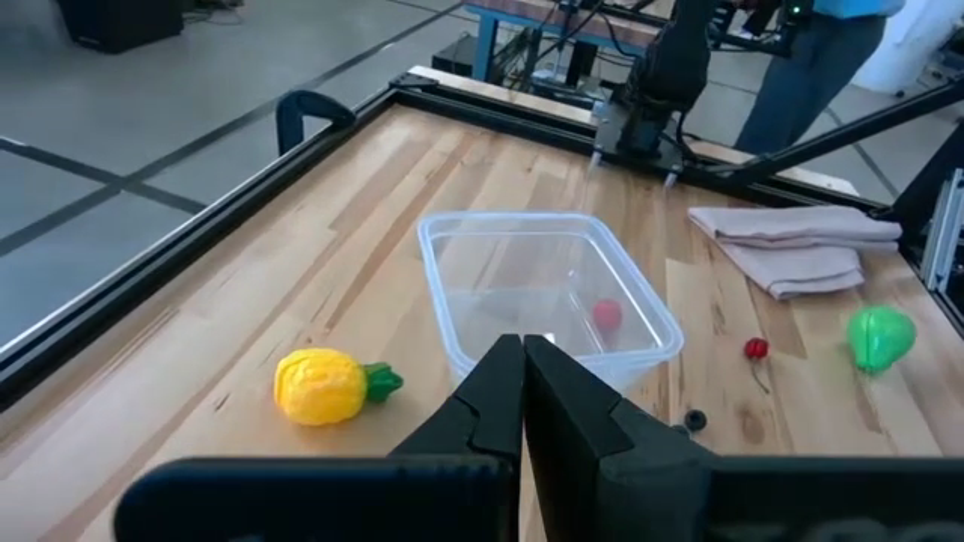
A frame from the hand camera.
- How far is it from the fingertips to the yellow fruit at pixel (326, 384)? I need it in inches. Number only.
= 8.6
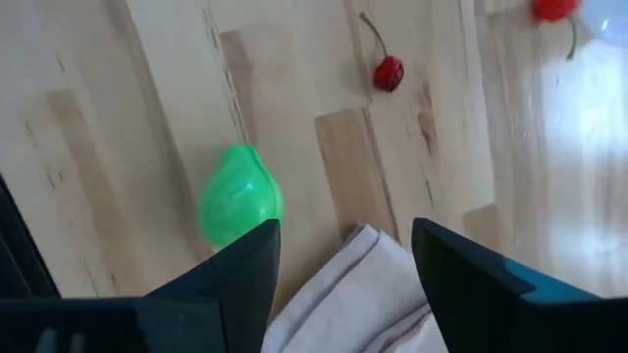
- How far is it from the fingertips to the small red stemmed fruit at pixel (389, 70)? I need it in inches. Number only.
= 5.5
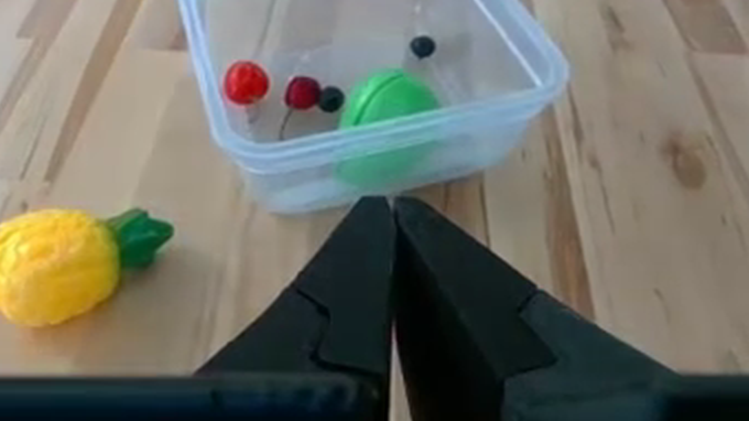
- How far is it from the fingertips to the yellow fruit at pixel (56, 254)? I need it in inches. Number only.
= 8.8
